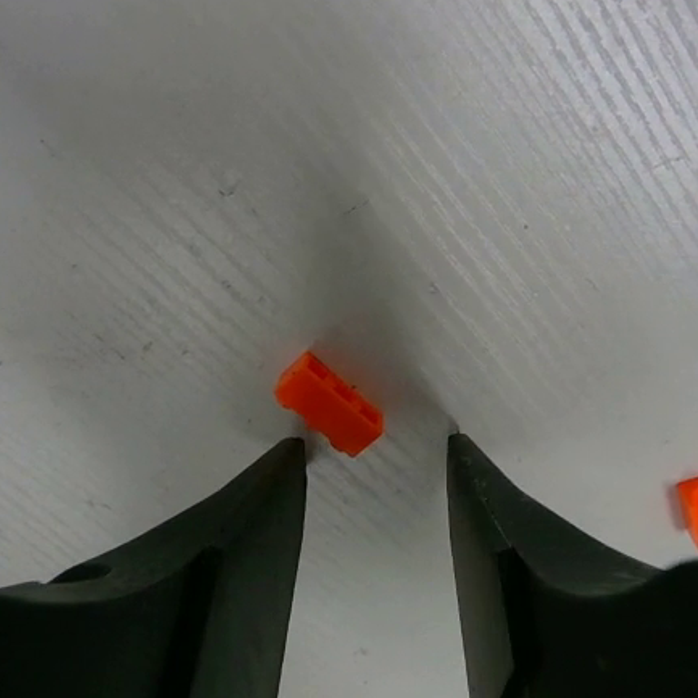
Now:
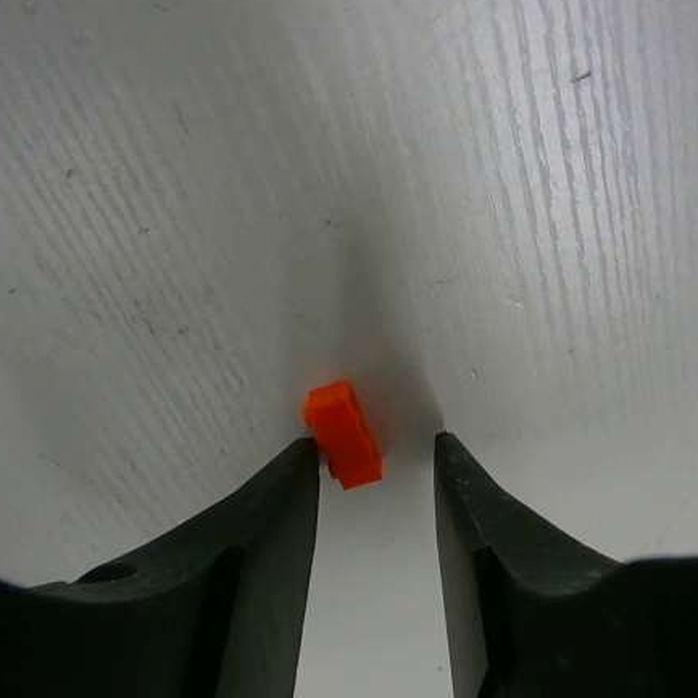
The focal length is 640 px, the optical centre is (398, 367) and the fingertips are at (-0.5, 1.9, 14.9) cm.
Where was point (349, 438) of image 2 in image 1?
[337, 409]
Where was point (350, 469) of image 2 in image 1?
[342, 436]
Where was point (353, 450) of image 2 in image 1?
[343, 419]
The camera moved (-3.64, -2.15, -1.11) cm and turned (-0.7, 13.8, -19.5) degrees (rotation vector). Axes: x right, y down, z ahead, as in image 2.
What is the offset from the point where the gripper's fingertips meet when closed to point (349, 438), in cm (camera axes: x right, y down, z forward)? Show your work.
Match in image 1: (337, 409)
Lens distortion: small
Without the rotation = (337, 409) rotated by (0.7, -13.8, 19.5) degrees = (168, 352)
Disparity in x = 168 - 349 = -181 px
Pixels from centre = 168 - 398 = -230 px
Depth = (focal length * move right - pixels from centre * move ahead) / disparity = (640 * (-3.64) - (-230) * (-1.11)) / (-181) = (-2329.6 - 255.3) / (-181) = -2584.9 / (-181) = 14.3 cm
Right of the camera = (x - centre x) * depth / focal length = (349 - 398) * 14.3 / 640 = -1.1 cm
Down from the camera = (y - centre y) * depth / focal length = (438 - 367) * 14.3 / 640 = 1.6 cm
From the fingertips = (right, down, depth) - fingertips = (-1.1, 1.6, 14.3) - (-0.5, 1.9, 14.9) = (-0.6, -0.3, -0.6) cm
Between the fingers? yes
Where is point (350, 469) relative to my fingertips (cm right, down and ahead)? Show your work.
Match in image 1: (342, 436)
Lens distortion: small
Without the rotation = (342, 436) rotated by (0.7, -13.8, 19.5) degrees = (163, 381)
Disparity in x = 163 - 350 = -187 px
Pixels from centre = 163 - 398 = -235 px
Depth = (focal length * move right - pixels from centre * move ahead) / disparity = (640 * (-3.64) - (-235) * (-1.11)) / (-187) = (-2329.6 - 260.85) / (-187) = -2590.45 / (-187) = 13.9 cm
Right of the camera = (x - centre x) * depth / focal length = (350 - 398) * 13.9 / 640 = -1.0 cm
Down from the camera = (y - centre y) * depth / focal length = (469 - 367) * 13.9 / 640 = 2.2 cm
From the fingertips = (right, down, depth) - fingertips = (-1.0, 2.2, 13.9) - (-0.5, 1.9, 14.9) = (-0.5, 0.3, -1.0) cm
Between the fingers? yes
